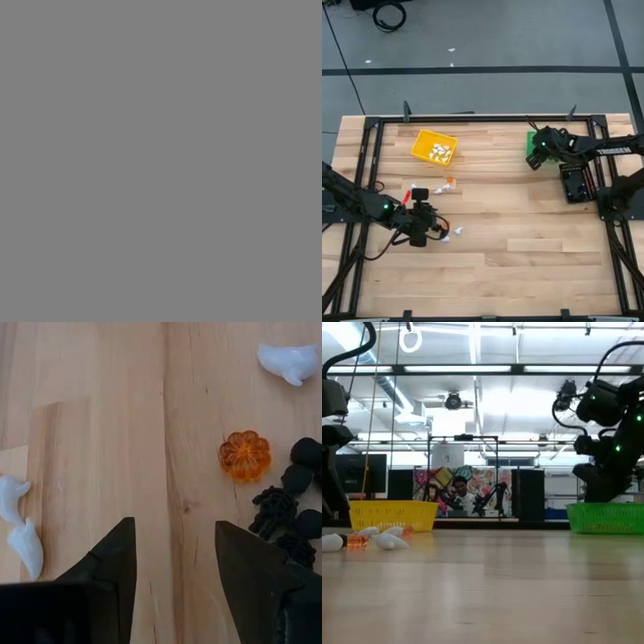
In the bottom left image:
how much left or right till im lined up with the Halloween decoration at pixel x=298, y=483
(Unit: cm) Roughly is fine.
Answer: Approximately 4 cm right.
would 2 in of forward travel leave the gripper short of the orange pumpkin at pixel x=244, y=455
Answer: No.
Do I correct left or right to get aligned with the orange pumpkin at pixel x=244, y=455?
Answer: Should be right.
